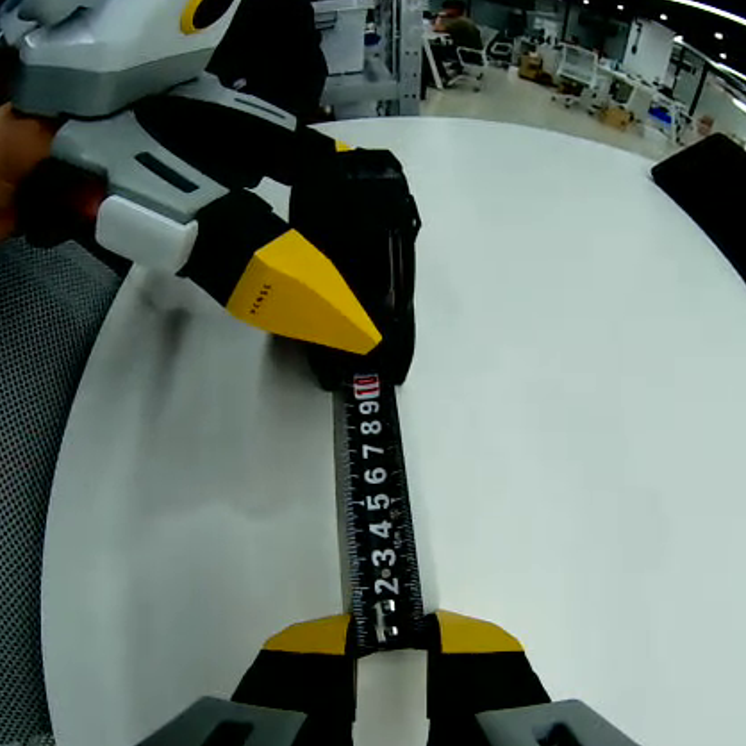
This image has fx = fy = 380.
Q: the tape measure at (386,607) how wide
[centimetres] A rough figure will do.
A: 2 cm
